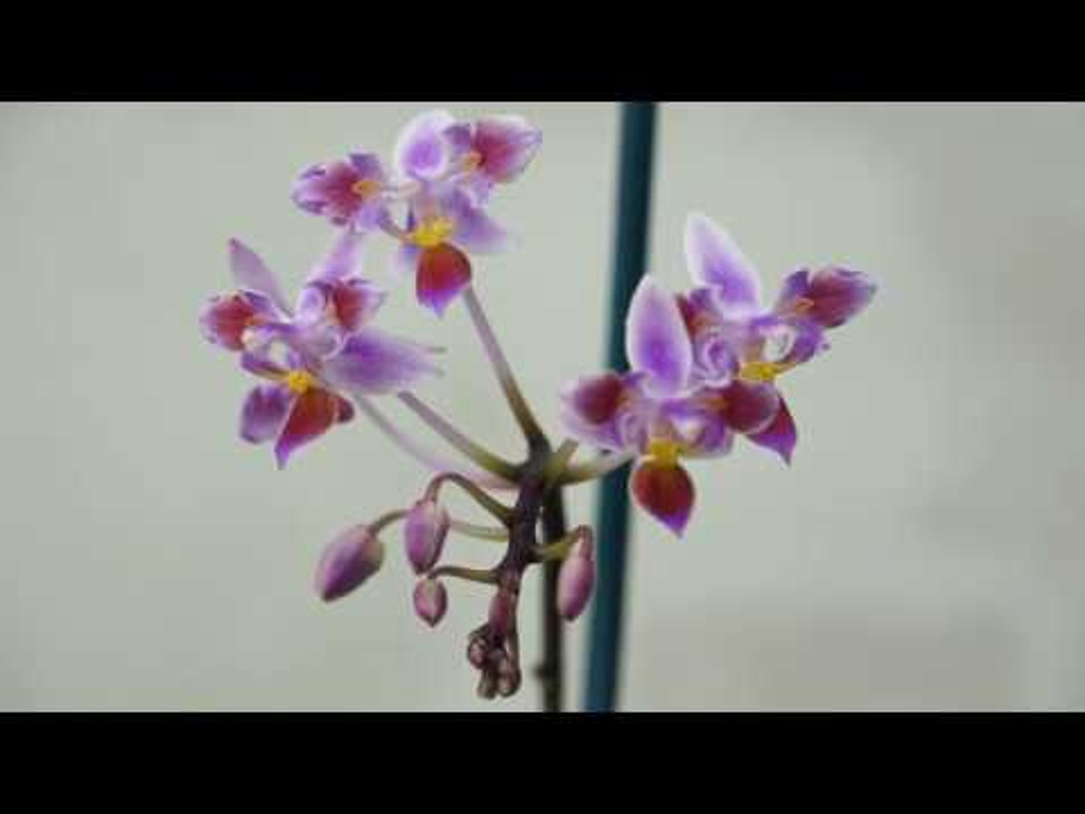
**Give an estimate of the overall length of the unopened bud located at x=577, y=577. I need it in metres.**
0.011 m

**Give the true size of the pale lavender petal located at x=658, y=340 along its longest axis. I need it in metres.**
0.013 m

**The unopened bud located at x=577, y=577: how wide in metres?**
0.004 m

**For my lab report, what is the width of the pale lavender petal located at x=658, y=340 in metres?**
0.007 m

